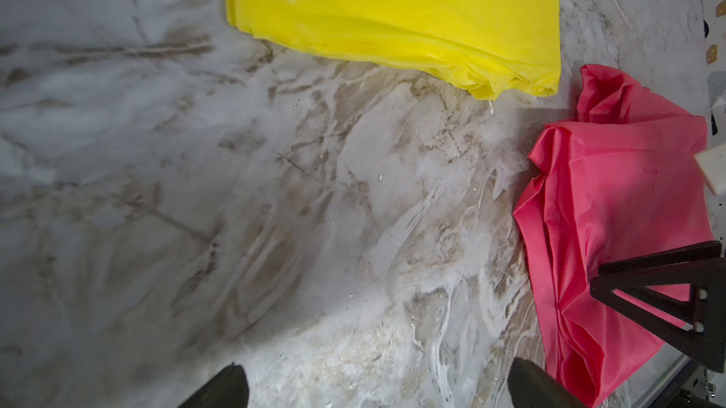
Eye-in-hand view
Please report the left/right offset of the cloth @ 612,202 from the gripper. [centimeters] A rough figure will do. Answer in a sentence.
The lateral move that lines the hand up with the cloth @ 612,202 is 19 centimeters right.

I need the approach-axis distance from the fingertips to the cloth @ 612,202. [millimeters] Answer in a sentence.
The axial distance from the jaws to the cloth @ 612,202 is 139 millimeters.

